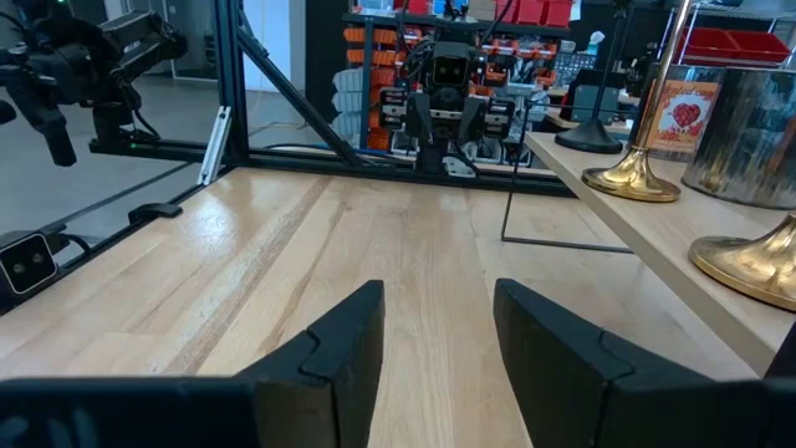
- The gripper must shift which way to line up with the gold candle stick holder @ (628, 181), left or right?
- Right.
- Moving forward 80 millimeters along where it's aimed, does the hand stay short of the gold candle stick holder @ (628, 181)?
- Yes.
